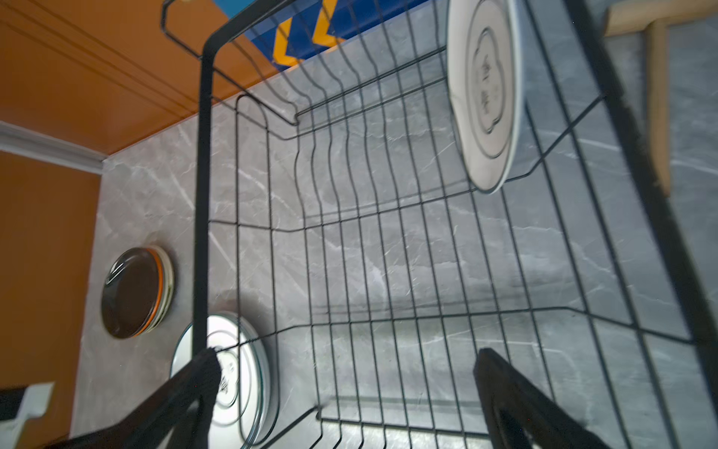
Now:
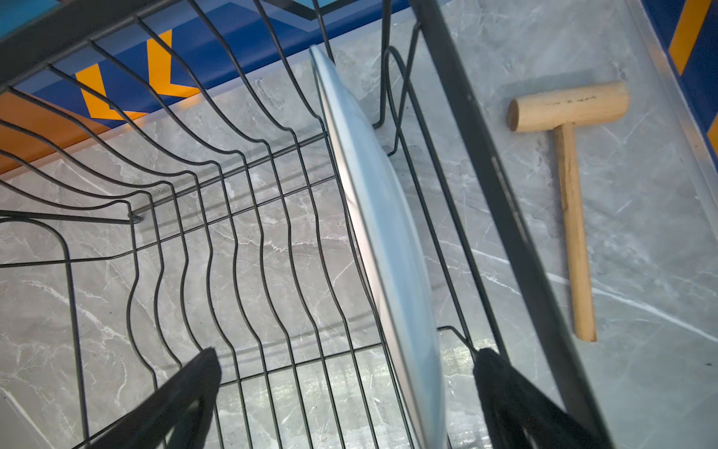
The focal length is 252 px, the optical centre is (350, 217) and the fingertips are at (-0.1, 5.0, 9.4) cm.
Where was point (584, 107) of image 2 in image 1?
[678, 1]
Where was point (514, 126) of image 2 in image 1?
[606, 29]
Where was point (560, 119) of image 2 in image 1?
[652, 15]
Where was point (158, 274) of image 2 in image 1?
[306, 158]
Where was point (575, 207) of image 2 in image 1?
[659, 90]
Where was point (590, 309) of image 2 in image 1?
[667, 172]
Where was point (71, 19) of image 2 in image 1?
out of view
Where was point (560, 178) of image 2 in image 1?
[648, 69]
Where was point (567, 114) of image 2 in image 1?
[660, 10]
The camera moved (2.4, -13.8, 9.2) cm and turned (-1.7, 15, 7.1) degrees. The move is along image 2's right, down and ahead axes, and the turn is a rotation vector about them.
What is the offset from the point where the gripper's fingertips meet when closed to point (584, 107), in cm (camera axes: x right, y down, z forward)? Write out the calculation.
In image 1: (678, 1)
Lens distortion: small, but non-square pixels can throw off triangulation
Depth by eye ≈ 18.6 cm
Right of the camera ≈ 17.3 cm
Down from the camera ≈ -7.6 cm
Offset = (right, down, depth) − fingertips = (17.3, -7.6, 18.6) − (-0.1, 5.0, 9.4) = (17.4, -12.6, 9.2) cm
Would closing now pinch that exact spot? no
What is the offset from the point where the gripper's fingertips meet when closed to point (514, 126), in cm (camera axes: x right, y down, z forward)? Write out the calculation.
In image 1: (606, 29)
Lens distortion: small, but non-square pixels can throw off triangulation
Depth by eye ≈ 20.6 cm
Right of the camera ≈ 13.4 cm
Down from the camera ≈ -7.0 cm
Offset = (right, down, depth) − fingertips = (13.4, -7.0, 20.6) − (-0.1, 5.0, 9.4) = (13.5, -12.0, 11.2) cm
Would closing now pinch that exact spot? no
